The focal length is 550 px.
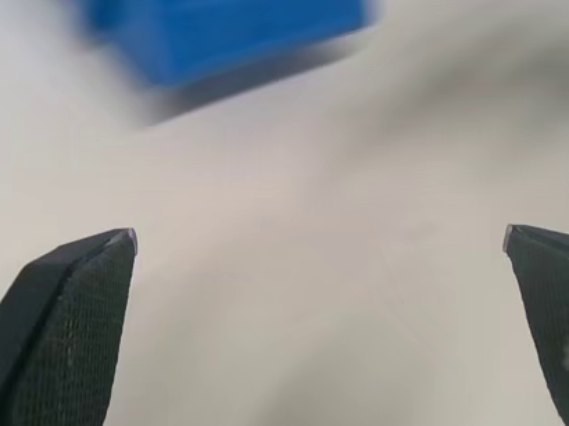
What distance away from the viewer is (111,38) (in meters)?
0.233

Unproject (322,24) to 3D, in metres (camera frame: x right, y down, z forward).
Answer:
(0.018, -0.089, 0.256)

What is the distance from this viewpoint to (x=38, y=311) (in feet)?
0.224

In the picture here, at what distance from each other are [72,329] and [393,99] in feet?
0.775

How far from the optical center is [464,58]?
32.9 centimetres

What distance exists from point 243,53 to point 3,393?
0.190 meters

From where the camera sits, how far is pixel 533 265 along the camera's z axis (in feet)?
0.308

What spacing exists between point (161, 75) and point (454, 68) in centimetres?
18.7

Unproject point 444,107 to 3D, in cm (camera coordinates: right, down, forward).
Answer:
(8.5, -5.6, 29.1)

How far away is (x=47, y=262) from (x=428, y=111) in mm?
240

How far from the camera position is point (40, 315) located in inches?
2.68

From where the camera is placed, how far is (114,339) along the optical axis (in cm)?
8.9

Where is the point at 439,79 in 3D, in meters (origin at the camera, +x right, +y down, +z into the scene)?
(0.087, -0.075, 0.307)

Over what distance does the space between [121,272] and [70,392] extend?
0.025 metres

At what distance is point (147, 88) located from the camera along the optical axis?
22.9 cm

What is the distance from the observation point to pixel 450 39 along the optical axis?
0.339 metres

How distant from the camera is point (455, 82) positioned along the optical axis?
0.310 meters
